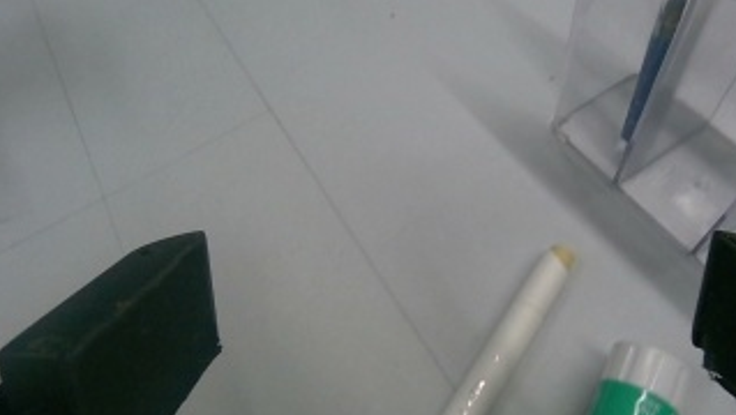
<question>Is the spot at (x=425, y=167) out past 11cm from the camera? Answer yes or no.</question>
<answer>Yes.</answer>
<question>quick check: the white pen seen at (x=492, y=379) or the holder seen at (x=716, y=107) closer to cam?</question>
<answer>Between the white pen seen at (x=492, y=379) and the holder seen at (x=716, y=107), the one that comes first in depth is the holder.</answer>
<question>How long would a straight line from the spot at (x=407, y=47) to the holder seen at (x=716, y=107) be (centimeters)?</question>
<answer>Between the spot at (x=407, y=47) and the holder seen at (x=716, y=107), the distance is 16.7cm.</answer>
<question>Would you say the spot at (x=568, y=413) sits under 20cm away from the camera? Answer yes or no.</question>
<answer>Yes.</answer>
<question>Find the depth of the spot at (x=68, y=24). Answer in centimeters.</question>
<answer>The spot at (x=68, y=24) lies at roughly 33.4cm from the camera.</answer>
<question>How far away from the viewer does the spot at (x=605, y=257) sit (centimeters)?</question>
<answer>From the lens, the spot at (x=605, y=257) is about 19.4cm away.</answer>
